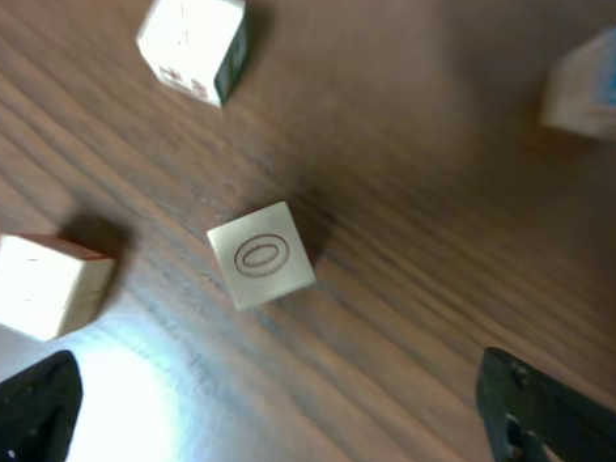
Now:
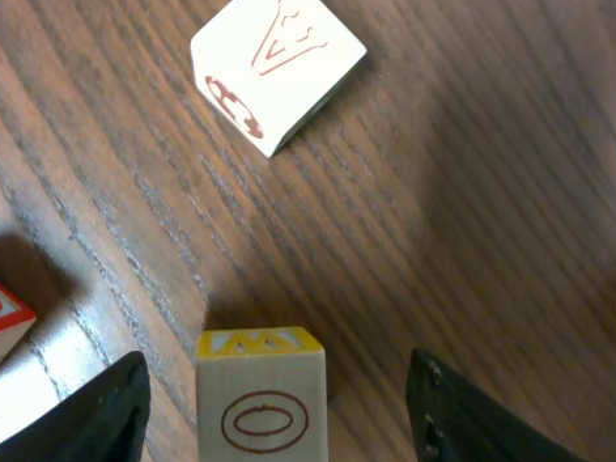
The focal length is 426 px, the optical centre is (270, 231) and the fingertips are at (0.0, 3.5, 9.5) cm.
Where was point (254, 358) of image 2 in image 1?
[241, 220]
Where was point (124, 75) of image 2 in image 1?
[112, 89]
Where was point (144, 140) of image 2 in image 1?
[138, 125]
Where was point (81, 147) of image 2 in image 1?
[102, 145]
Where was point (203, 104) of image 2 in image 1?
[165, 89]
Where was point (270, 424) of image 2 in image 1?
[265, 256]
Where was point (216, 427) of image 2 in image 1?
[233, 267]
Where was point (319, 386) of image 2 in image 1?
[286, 223]
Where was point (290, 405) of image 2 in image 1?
[273, 240]
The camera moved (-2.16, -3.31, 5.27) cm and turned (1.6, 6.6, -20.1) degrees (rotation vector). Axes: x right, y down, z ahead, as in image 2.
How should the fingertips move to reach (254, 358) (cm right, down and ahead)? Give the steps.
Same point in image 1: (241, 220)
Lens distortion: small
With the camera's turn undone = (241, 220) rotated by (-1.6, -6.6, 20.1) degrees = (196, 214)
Parallax in y = 214 - 358 = -144 px
Pixels from centre = 214 - 231 = -17 px
Depth = (focal length * move down - pixels from centre * move ahead) / parallax = (426 * (-3.31) - (-17) * 5.27) / (-144) = (-1410.06 - (-89.59)) / (-144) = -1320.47 / (-144) = 9.2 cm
Right of the camera = (x - centre x) * depth / focal length = (254 - 270) * 9.2 / 426 = -0.3 cm
Down from the camera = (y - centre y) * depth / focal length = (358 - 231) * 9.2 / 426 = 2.7 cm
From the fingertips = (right, down, depth) - fingertips = (-0.3, 2.7, 9.2) - (0.0, 3.5, 9.5) = (-0.3, -0.8, -0.3) cm
Would the fingertips close on that exact spot? yes
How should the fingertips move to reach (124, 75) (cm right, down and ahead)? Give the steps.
Same point in image 1: (112, 89)
Lens distortion: small
With the camera's turn undone = (112, 89) rotated by (-1.6, -6.6, 20.1) degrees = (116, 40)
Parallax in y = 40 - 75 = -35 px
Pixels from centre = 40 - 231 = -191 px
Depth = (focal length * move down - pixels from centre * move ahead) / parallax = (426 * (-3.31) - (-191) * 5.27) / (-35) = (-1410.06 - (-1006.57)) / (-35) = -403.49 / (-35) = 11.5 cm
Right of the camera = (x - centre x) * depth / focal length = (124 - 270) * 11.5 / 426 = -3.9 cm
Down from the camera = (y - centre y) * depth / focal length = (75 - 231) * 11.5 / 426 = -4.2 cm
From the fingertips = (right, down, depth) - fingertips = (-3.9, -4.2, 11.5) - (0.0, 3.5, 9.5) = (-3.9, -7.7, 2.0) cm
Would the fingertips close on that exact spot? no
